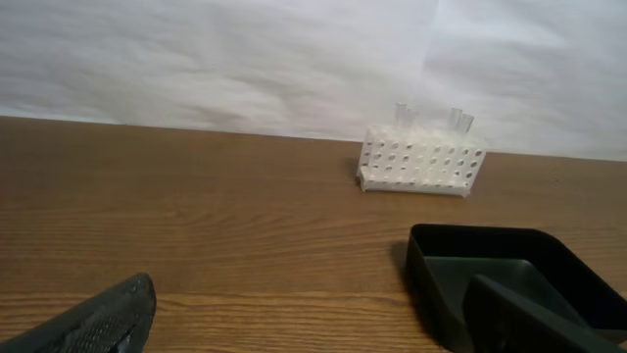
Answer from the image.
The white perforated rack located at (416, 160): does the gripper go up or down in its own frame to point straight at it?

down

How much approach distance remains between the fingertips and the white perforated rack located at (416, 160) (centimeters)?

39 centimeters

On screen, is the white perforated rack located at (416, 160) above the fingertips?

yes

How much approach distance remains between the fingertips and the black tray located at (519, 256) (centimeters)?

25 centimeters

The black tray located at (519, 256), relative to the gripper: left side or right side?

right

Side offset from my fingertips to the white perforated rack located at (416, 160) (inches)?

right 6 inches

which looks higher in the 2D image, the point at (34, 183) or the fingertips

the point at (34, 183)

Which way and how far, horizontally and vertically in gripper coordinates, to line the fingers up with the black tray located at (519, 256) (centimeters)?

right 25 centimeters; down 19 centimeters

